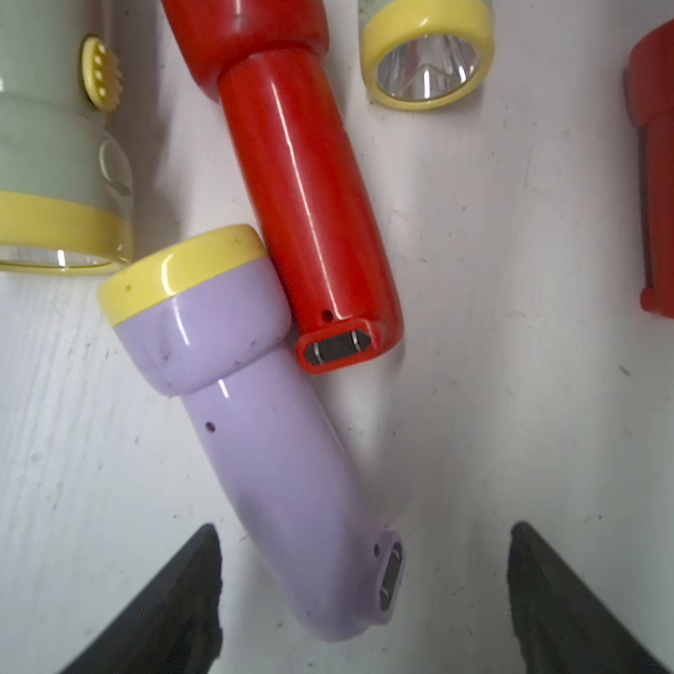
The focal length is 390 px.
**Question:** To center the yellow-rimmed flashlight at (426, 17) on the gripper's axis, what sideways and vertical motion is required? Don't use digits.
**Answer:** right: two centimetres, up: eleven centimetres

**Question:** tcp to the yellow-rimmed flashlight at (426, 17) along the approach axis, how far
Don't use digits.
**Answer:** eight centimetres

